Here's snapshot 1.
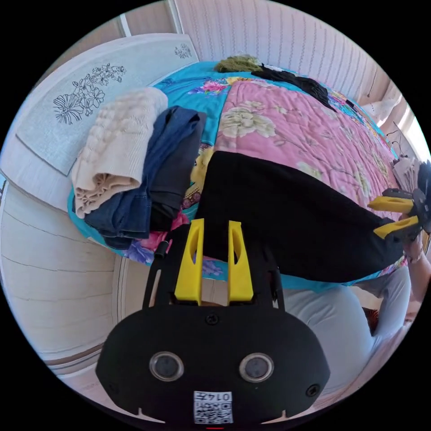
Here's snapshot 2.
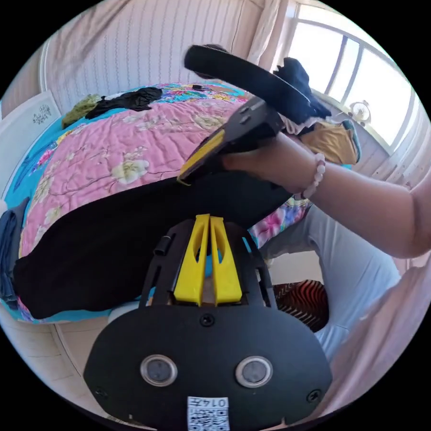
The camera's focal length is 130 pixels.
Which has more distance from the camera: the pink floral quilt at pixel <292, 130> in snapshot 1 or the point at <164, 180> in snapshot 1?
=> the pink floral quilt at pixel <292, 130> in snapshot 1
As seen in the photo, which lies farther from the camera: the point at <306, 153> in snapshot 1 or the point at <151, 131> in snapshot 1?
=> the point at <306, 153> in snapshot 1
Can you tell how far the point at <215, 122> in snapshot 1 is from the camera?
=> 364 millimetres
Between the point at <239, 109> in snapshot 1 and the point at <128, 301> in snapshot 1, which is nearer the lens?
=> the point at <239, 109> in snapshot 1
